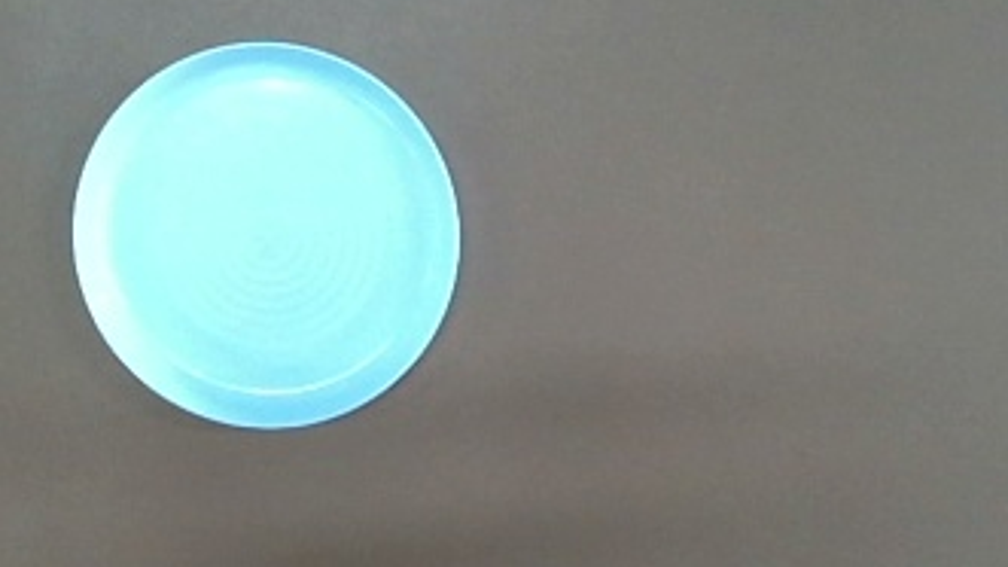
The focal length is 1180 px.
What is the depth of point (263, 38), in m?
0.563
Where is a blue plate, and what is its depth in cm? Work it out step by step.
Position in the image: (269, 224)
Edges: (74, 236), (458, 236)
Size in the image = 458 − 74 = 384 px
True size ≈ 18.4 cm
Distance from the camera = focal length × true size ÷ size in the image = 1180 × 18.4 ÷ 384 = 56.5 cm
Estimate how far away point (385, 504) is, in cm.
61.4
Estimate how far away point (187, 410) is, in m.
0.586
